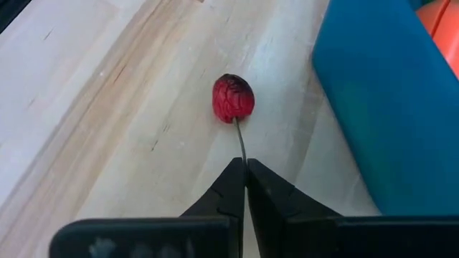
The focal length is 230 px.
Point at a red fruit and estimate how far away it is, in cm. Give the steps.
Pixel: (233, 97)
Edges: (233, 74), (233, 122)
Span in pixels = 122 - 74 = 48 px
Actual span ~ 2.4 cm
Depth = focal length * actual span / span in pixels = 230 * 2.4 / 48 = 11.5 cm
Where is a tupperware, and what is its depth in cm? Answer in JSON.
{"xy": [374, 107], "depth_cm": 9.3}
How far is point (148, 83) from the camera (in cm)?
12.8
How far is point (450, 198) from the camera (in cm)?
7.1
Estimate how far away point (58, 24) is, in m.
0.14
